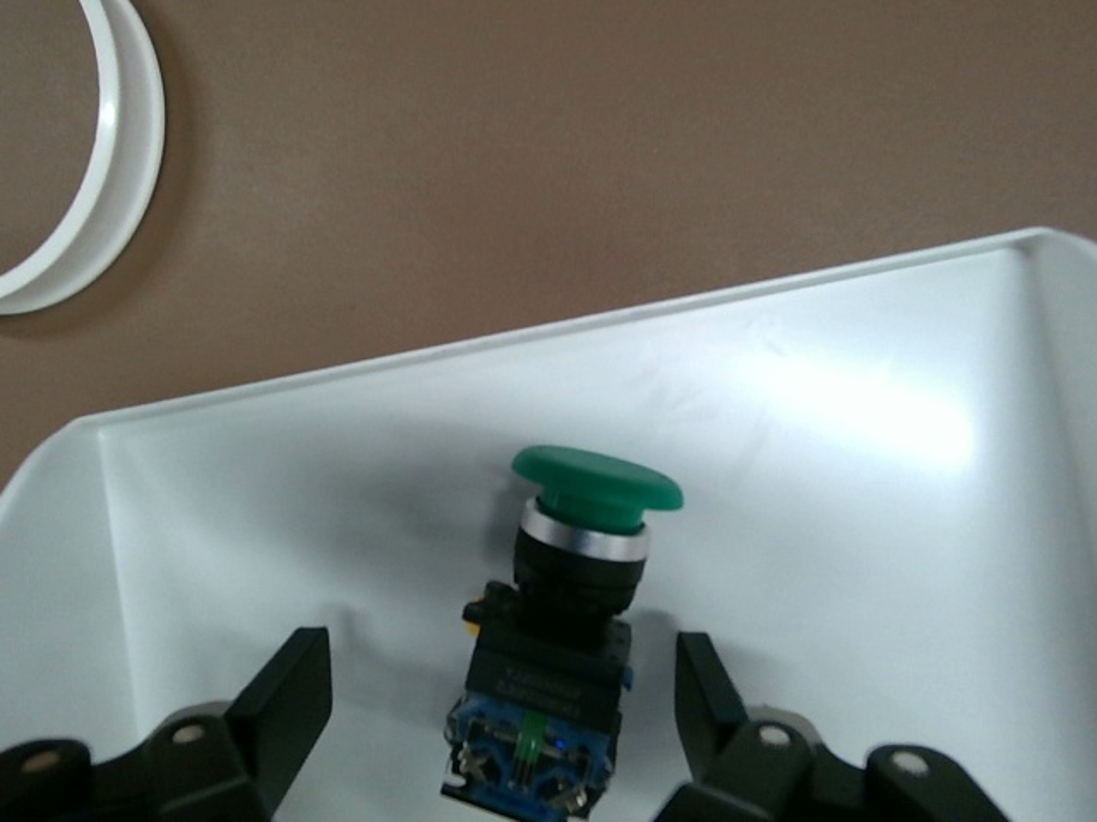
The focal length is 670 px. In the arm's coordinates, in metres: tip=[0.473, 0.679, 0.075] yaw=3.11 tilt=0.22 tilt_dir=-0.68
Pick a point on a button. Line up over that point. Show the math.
Button: at (571, 603)
Where the gripper would land: (509, 654)
Error right in the picture ≈ 0.018 m
Error up in the picture ≈ 0.017 m
Picture right, in the arm's axes = (cos(yaw), sin(yaw)) = (cos(3.11), sin(3.11)) = (-1.000, 0.032)
Picture up, in the arm's axes = (-sin(yaw), cos(yaw)) = (-0.032, -1.000)
Move = error right * picture right + error up * picture up = 0.018 * (-1.000, 0.032) + 0.017 * (-0.032, -1.000) = (-0.019, -0.016) m
New position = tip + move = (0.473, 0.679) + (-0.019, -0.016) = (0.454, 0.663) m
Distance to move = sqrt((-0.019)^2 + (-0.016)^2) = 0.025 m
Already lined up (within 0.02 m)? 0.025 >= 0.02, so no
